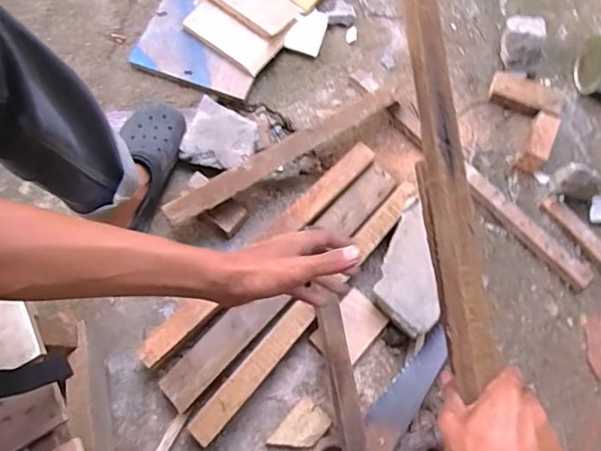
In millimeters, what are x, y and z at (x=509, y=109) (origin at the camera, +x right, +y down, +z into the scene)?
(419, -238, 984)

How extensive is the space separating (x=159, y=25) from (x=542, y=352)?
0.93 m

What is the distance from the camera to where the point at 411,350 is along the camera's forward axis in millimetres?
837

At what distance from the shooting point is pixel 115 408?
2.572 feet

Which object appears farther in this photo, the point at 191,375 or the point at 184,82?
the point at 184,82

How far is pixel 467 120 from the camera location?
976mm

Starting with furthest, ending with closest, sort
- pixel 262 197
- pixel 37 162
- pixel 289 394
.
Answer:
pixel 262 197 > pixel 289 394 > pixel 37 162

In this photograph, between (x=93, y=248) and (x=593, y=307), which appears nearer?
(x=93, y=248)

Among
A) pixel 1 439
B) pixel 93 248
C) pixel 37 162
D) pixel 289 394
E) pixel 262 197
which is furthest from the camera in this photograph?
pixel 262 197

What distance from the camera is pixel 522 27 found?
0.93 m

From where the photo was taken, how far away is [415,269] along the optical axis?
80.0cm

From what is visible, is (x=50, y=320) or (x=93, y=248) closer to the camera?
(x=93, y=248)

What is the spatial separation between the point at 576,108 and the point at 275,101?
0.61m

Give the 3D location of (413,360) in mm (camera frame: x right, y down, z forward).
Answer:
(174, 203, 814)

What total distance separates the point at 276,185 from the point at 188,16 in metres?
0.41

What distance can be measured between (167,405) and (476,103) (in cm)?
79.1

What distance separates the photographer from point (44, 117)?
1.787 feet

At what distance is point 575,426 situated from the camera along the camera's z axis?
2.688 ft

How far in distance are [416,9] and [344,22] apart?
602 mm

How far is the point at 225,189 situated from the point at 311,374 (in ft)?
1.07

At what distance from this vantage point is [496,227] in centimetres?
90.9

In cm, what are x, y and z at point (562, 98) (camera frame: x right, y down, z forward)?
(52.6, -26.1, 98.7)

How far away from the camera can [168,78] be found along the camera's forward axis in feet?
3.12
